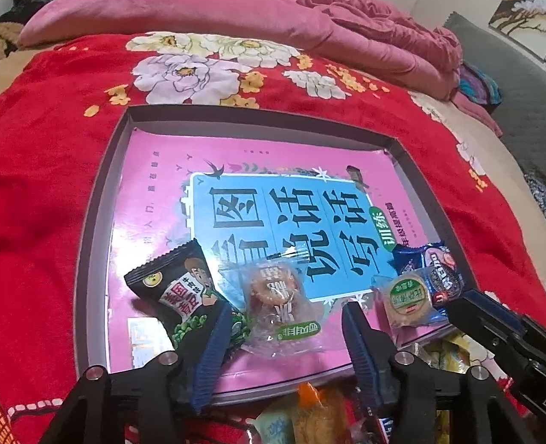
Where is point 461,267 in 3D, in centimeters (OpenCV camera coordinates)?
(18.2, 4.2, 20.6)

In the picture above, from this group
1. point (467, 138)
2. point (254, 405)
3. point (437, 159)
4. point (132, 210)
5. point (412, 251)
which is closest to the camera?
point (254, 405)

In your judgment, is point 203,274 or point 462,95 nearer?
point 203,274

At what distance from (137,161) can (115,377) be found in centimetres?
17.4

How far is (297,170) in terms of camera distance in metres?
0.242

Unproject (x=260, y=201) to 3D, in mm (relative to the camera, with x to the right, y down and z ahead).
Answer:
(-10, -16, 209)

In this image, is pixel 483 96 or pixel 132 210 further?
pixel 483 96

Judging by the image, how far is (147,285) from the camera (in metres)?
0.126

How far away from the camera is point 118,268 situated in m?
0.145

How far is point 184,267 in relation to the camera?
0.137 metres

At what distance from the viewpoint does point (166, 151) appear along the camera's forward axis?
21.1 centimetres

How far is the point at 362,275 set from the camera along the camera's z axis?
0.636 ft

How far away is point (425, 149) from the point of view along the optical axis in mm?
344

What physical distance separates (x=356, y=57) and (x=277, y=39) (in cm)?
22.1

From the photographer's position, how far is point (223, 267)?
16.9cm

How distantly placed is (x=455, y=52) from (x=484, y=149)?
1.347ft

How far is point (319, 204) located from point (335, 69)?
36.4 centimetres

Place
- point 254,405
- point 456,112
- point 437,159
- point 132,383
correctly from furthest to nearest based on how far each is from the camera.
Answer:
point 456,112 → point 437,159 → point 254,405 → point 132,383

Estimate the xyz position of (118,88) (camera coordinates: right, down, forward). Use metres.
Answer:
(-0.181, -0.156, 0.239)

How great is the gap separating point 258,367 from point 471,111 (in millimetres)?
1460

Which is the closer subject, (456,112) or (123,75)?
(123,75)

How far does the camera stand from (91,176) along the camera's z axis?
6.72 inches

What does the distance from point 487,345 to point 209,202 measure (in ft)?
0.696
